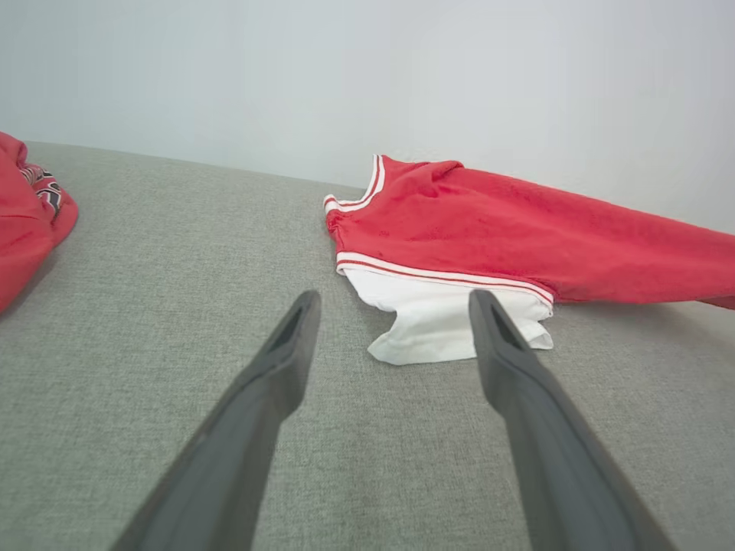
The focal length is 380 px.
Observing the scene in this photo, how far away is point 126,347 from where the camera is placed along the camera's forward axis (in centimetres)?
18.5

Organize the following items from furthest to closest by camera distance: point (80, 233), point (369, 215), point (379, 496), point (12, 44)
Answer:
1. point (12, 44)
2. point (369, 215)
3. point (80, 233)
4. point (379, 496)

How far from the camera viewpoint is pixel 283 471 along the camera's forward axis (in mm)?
157

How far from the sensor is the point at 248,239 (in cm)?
27.6

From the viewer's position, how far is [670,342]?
0.958 feet

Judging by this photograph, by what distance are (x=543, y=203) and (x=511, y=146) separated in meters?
0.340

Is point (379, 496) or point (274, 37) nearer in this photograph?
point (379, 496)

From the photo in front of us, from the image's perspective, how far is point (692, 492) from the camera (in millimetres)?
191

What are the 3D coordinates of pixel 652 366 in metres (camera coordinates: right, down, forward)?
(0.207, 0.067, 0.262)

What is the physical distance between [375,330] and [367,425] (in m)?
0.060

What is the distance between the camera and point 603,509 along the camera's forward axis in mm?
51

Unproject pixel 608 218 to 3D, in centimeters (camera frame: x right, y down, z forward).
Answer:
(20.0, -4.8, 30.0)

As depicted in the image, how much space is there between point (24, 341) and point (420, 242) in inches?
9.51

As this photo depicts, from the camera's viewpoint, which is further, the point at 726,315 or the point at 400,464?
the point at 726,315

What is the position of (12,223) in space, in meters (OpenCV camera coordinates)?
(-0.191, -0.028, 0.205)

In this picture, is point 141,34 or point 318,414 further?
point 141,34

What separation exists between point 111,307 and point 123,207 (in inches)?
4.44

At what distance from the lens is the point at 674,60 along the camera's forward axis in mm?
562

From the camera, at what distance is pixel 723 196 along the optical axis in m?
0.736

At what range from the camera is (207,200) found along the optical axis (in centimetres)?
31.5

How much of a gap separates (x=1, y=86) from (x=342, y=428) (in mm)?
609

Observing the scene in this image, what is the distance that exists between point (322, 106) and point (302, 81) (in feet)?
0.138

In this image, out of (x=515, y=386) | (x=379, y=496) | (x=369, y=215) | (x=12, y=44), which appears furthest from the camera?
(x=12, y=44)
